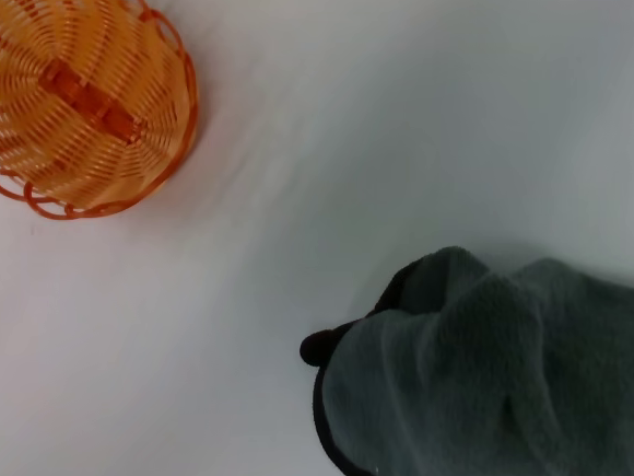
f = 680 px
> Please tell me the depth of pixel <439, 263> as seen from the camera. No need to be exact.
Pixel <439, 263> sits 28 cm from the camera.
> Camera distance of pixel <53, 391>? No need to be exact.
The range from the camera to pixel <53, 391> is 33 cm.
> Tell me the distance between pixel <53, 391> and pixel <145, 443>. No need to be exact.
The vector from pixel <53, 391> to pixel <145, 443> has a length of 5 cm.
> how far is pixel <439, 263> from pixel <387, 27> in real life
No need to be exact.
The Euclidean distance from pixel <387, 27> to pixel <439, 263> measures 11 cm.
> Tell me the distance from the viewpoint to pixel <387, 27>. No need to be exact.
Pixel <387, 27> lies at roughly 30 cm from the camera.
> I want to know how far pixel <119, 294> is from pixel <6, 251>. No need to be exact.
A straight line from pixel <119, 294> to pixel <6, 251> would be 6 cm long.
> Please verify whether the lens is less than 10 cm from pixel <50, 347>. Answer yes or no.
no
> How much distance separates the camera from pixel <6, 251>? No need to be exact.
The scene depth at pixel <6, 251> is 33 cm.
